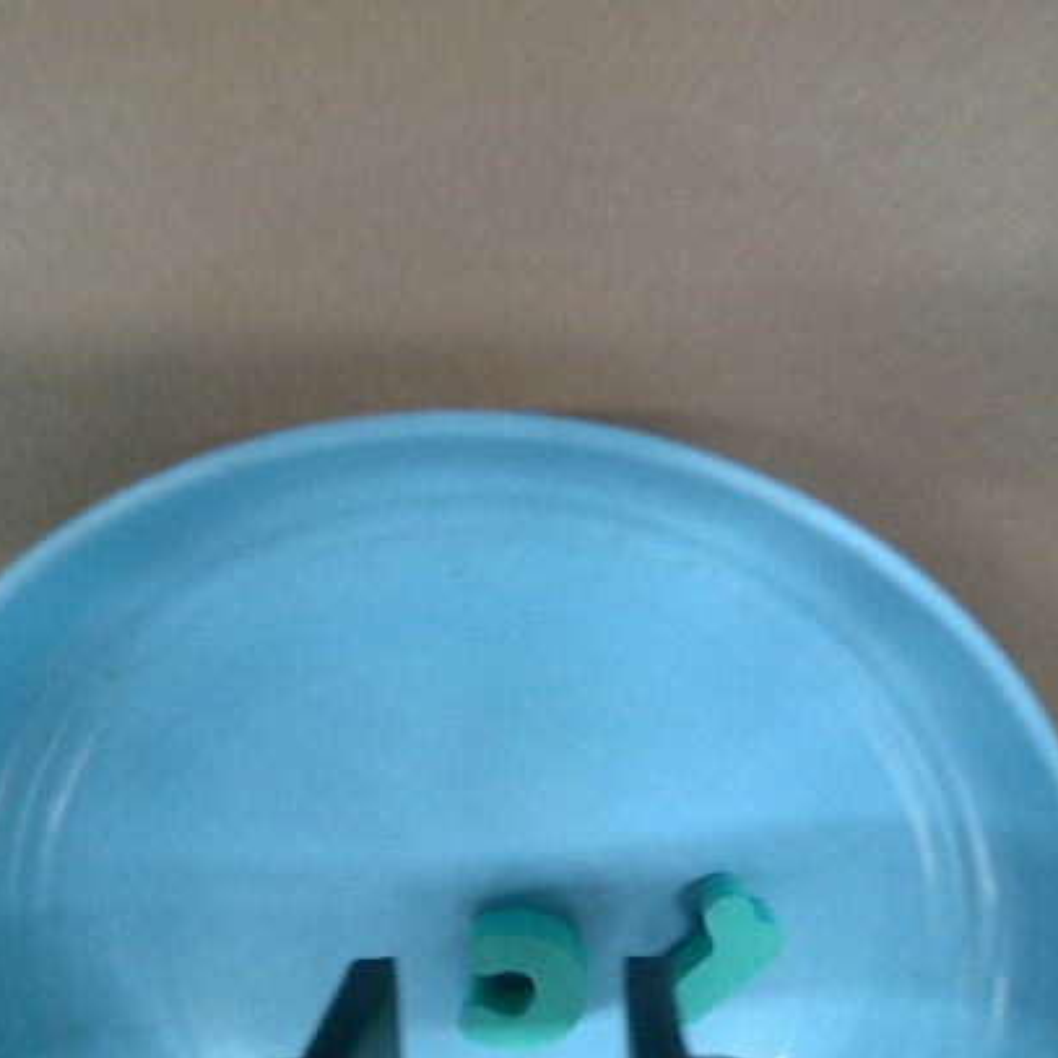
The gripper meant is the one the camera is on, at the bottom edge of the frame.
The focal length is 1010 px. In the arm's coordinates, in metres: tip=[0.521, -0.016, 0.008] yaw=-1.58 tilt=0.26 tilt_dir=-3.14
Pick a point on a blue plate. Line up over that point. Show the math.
Blue plate: at (256, 677)
Going straight down, the gripper lands at: (513, 990)
Gap right in the image ≈ -0.039 m
Gap up in the image ≈ 0.055 m
Image right, in the arm's axes = (cos(yaw), sin(yaw)) = (cos(-1.58), sin(-1.58)) = (-0.009, -1.000)
Image up, in the arm's axes = (-sin(yaw), cos(yaw)) = (1.000, -0.009)
Move = gap right × image right + gap up × image up = -0.039 × (-0.009, -1.000) + 0.055 × (1.000, -0.009) = (0.055, 0.039) m
New position = tip + move = (0.521, -0.016) + (0.055, 0.039) = (0.576, 0.023) m
Distance to move = √(0.055² + 0.039²) = 0.067 m
Lined up to begin with (within 0.02 m)? 0.067 ≥ 0.02, so no
